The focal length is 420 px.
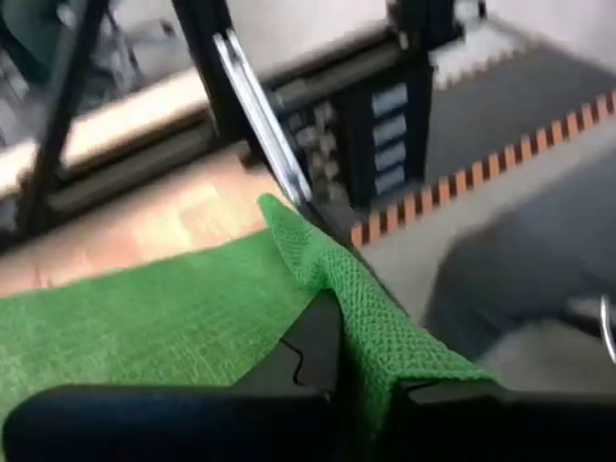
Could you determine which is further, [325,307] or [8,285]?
[8,285]

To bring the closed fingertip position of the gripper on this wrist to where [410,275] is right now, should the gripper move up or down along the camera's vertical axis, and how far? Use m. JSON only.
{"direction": "down", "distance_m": 0.108}

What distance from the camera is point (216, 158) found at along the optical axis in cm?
43.5

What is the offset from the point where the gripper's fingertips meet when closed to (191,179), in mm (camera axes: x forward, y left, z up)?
(312, 126, 73)

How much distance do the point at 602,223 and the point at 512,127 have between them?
1.22 meters

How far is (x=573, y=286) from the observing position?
18.39 inches

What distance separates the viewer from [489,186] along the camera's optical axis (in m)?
1.37

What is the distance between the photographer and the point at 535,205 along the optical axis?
1.668 ft

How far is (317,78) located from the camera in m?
0.47

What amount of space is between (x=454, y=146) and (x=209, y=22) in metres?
1.31

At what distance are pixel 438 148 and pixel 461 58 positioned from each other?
60.9 centimetres

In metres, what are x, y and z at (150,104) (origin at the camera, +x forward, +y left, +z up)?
(0.493, 0.189, 0.152)

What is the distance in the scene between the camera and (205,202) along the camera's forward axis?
0.40m

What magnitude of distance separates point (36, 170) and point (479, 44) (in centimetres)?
200.4

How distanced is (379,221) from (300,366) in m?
1.30

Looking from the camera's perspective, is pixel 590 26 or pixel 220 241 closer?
pixel 220 241

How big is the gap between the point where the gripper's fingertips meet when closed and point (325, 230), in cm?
24.6

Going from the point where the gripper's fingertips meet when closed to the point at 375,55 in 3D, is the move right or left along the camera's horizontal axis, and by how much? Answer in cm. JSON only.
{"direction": "right", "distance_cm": 7.0}

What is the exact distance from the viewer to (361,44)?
1.618 ft

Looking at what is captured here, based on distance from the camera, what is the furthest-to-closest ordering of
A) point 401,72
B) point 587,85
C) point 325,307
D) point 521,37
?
point 521,37 > point 587,85 > point 401,72 > point 325,307

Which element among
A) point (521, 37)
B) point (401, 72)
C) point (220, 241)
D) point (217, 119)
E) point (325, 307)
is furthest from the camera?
point (521, 37)

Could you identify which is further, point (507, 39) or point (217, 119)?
point (507, 39)

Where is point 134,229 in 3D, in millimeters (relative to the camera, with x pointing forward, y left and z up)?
(389, 165, 2)

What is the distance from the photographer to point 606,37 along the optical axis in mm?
1765

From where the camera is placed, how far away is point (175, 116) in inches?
17.91

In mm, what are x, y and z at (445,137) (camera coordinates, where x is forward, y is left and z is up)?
(1539, -504, 341)

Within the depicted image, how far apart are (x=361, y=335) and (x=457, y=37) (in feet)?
1.66
